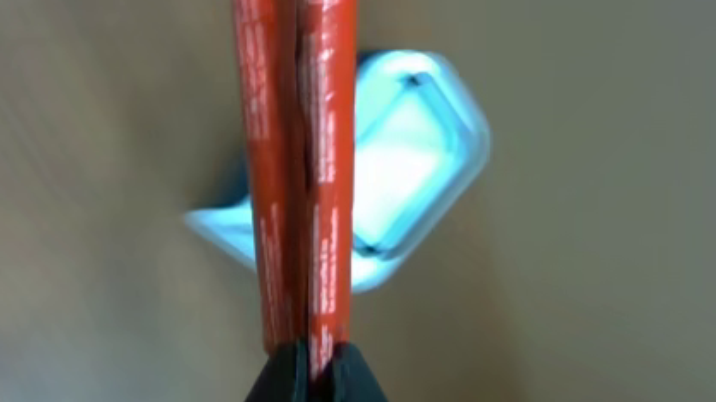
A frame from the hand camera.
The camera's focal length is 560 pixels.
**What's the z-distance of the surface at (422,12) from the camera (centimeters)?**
39.2

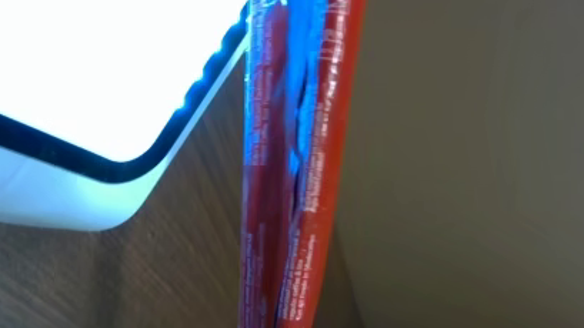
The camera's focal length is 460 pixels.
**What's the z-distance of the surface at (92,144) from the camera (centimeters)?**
11.6

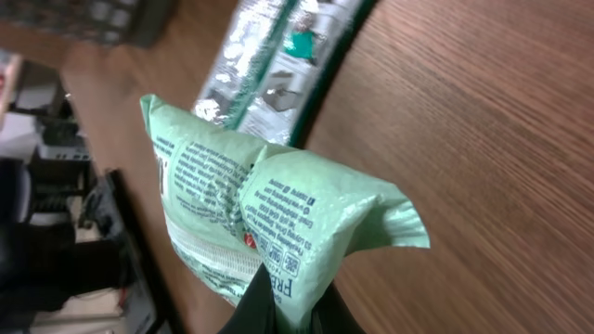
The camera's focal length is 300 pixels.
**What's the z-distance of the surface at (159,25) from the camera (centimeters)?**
41.3

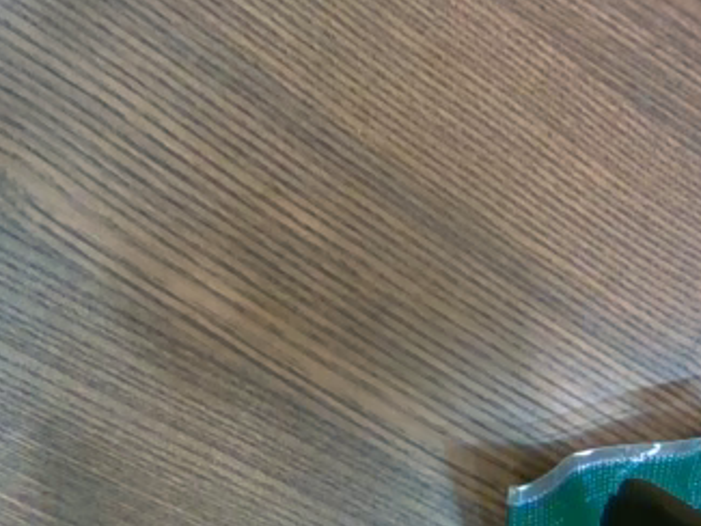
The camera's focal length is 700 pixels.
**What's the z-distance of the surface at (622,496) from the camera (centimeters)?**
9.6

